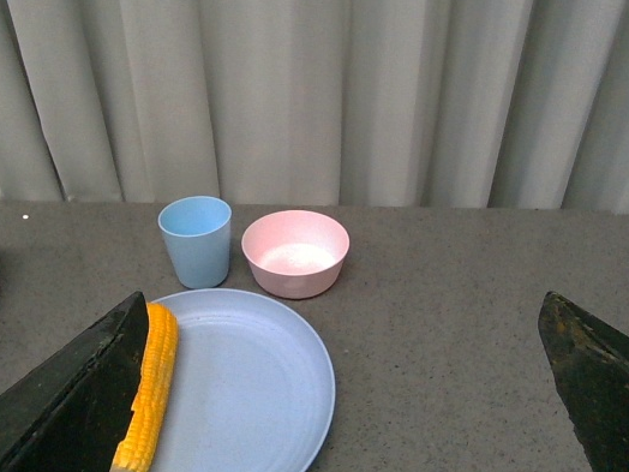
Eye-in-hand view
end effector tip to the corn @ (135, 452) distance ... 12.0 inches
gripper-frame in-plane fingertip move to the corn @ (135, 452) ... left by 4.7 inches, then down by 9.9 inches
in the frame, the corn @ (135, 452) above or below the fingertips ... below
